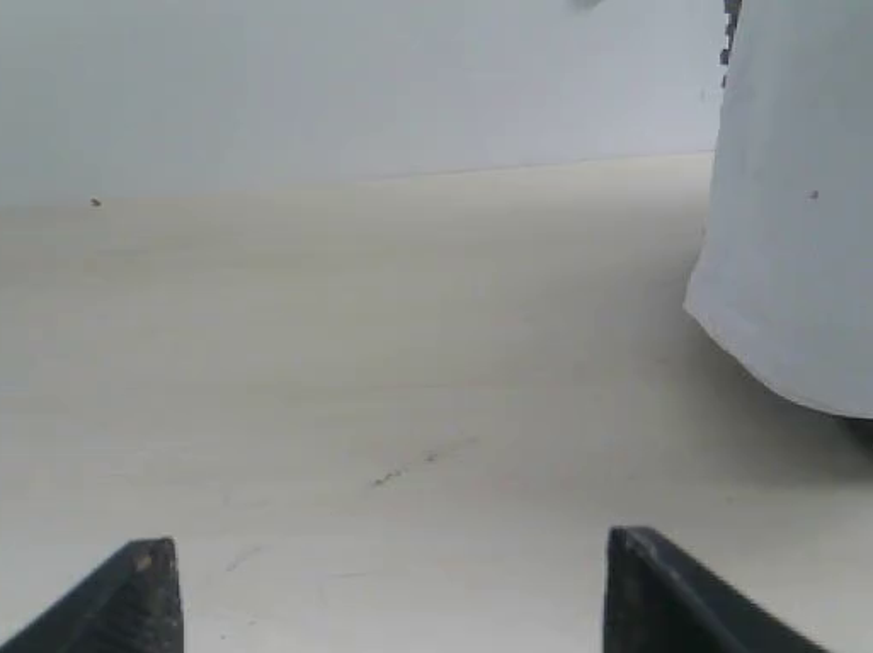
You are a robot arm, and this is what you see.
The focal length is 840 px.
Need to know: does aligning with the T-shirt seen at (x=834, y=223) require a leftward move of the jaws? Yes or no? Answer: No.
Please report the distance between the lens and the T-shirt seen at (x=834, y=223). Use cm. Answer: 31.5 cm.
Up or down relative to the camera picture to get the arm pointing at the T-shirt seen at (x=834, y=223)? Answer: Up.
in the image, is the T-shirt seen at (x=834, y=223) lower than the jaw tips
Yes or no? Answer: No.
